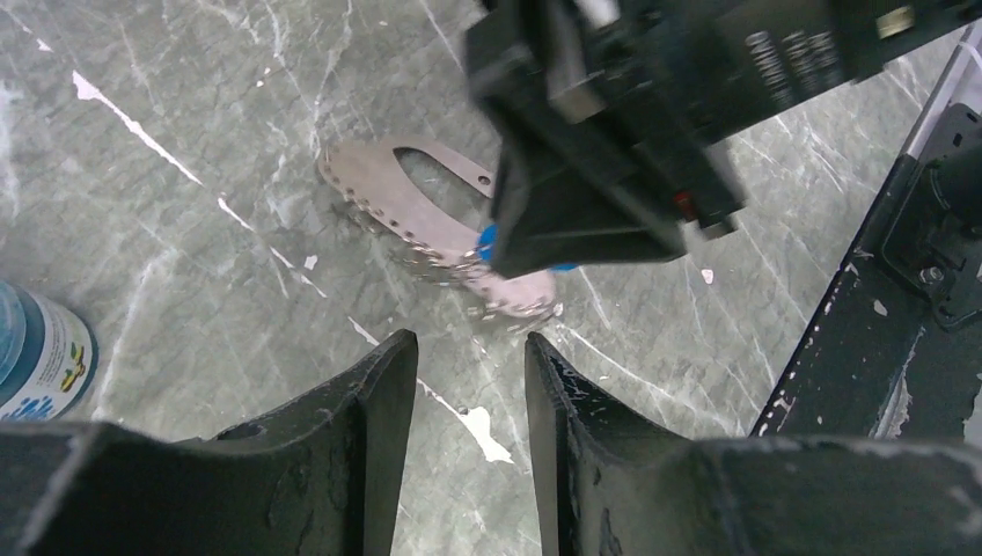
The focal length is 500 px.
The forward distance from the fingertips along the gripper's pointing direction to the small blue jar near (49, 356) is 0.8 inches.
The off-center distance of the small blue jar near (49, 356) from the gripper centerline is 6.8 inches to the left.
